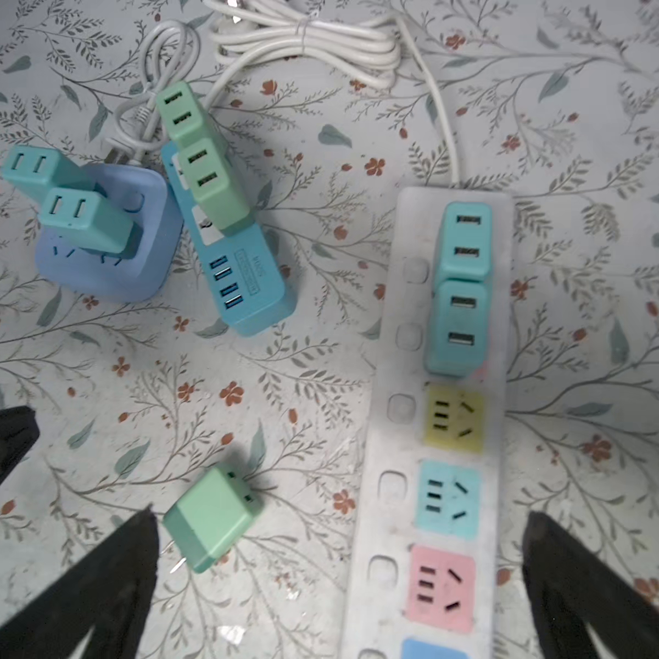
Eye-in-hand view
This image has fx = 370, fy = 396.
(1) Which side edge of the image is the teal plug @ (36,168) not nearer to than the white power strip @ (420,593), right or left?
Solution: Right
(2) Suppose a tracker confused the two and placed the teal plug @ (36,168) at the white power strip @ (420,593)'s location. In the image, is its error toward the right or left?
Solution: Right
(3) If this photo were turned upside down, which would then appear lower in it: the white power strip @ (420,593) or the teal plug @ (36,168)?
Solution: The teal plug
